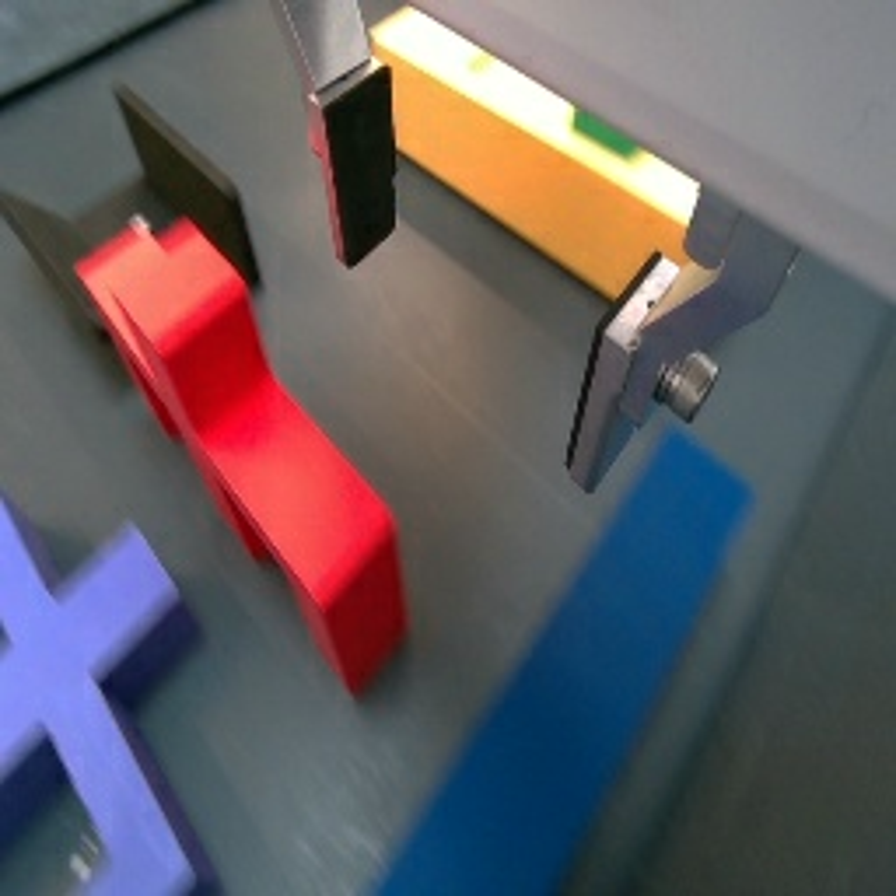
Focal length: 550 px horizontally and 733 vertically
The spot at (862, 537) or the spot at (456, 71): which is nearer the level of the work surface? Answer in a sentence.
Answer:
The spot at (862, 537) is lower.
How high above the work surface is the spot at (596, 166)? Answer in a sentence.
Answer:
It's 5.4 centimeters up.
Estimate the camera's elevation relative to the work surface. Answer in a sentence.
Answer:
The camera is at 21.0 centimeters.
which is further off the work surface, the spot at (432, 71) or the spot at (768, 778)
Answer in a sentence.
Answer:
It's the spot at (432, 71).
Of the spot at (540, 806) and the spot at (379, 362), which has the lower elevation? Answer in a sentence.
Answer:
The spot at (379, 362) is lower.
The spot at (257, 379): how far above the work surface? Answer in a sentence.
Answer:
Its height is 7.0 centimeters.
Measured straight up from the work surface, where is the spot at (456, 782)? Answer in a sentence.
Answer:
Its height is 3.7 centimeters.
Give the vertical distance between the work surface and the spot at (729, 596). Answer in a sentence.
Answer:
It's 0.0 centimeters up.
